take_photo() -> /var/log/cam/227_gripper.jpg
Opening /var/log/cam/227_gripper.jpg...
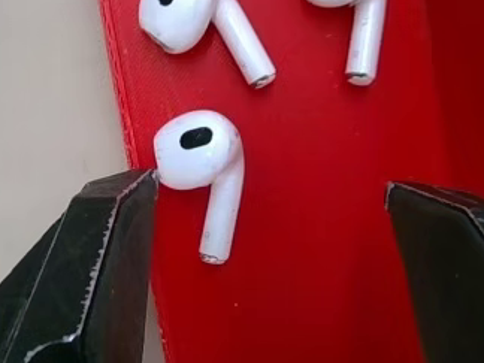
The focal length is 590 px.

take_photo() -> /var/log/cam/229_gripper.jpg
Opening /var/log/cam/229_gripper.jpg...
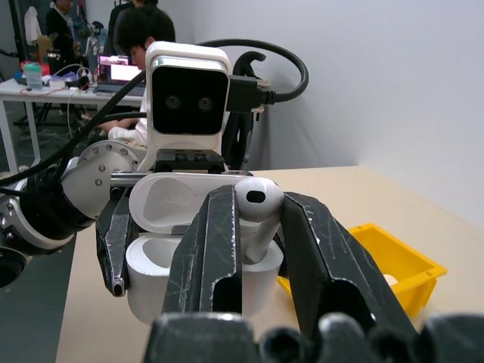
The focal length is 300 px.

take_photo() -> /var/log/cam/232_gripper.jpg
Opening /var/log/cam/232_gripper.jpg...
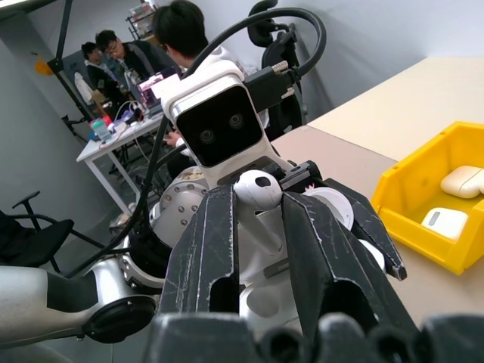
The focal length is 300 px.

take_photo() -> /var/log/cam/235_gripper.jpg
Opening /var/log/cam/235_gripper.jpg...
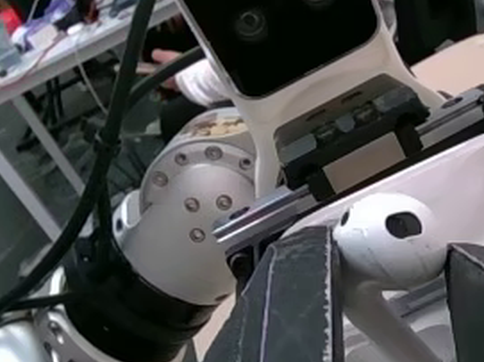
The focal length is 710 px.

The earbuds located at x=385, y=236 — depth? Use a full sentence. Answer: The camera is separated from the earbuds located at x=385, y=236 by 95 millimeters.
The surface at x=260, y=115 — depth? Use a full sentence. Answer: The surface at x=260, y=115 lies at roughly 172 millimeters from the camera.
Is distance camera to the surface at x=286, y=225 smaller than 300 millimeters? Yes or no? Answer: yes
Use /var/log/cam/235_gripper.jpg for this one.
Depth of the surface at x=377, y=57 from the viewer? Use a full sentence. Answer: The camera is separated from the surface at x=377, y=57 by 170 millimeters.
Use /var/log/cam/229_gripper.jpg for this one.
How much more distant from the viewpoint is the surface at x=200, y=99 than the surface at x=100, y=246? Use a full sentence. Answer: Along the optical axis, the surface at x=200, y=99 is offset behind the surface at x=100, y=246 by 46 millimeters.
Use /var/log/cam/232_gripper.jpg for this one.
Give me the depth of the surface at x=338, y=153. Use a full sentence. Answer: From the lens, the surface at x=338, y=153 is about 580 millimeters away.
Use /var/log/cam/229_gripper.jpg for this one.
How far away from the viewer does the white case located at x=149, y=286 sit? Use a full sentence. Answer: From the look of it, the white case located at x=149, y=286 is 96 millimeters from the camera.
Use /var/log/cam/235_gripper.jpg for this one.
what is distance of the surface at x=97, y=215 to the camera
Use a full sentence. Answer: The surface at x=97, y=215 sits 278 millimeters from the camera.
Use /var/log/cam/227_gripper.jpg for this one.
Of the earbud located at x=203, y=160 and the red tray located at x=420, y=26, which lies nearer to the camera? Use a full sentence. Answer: Of the earbud located at x=203, y=160 and the red tray located at x=420, y=26, nearest the camera position is the earbud.
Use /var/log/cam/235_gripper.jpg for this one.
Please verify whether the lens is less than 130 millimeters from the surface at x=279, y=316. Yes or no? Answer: yes
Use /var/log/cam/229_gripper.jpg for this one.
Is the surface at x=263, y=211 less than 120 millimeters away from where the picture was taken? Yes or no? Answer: yes
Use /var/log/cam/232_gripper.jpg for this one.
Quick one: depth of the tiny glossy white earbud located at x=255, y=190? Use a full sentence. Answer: The camera is separated from the tiny glossy white earbud located at x=255, y=190 by 97 millimeters.
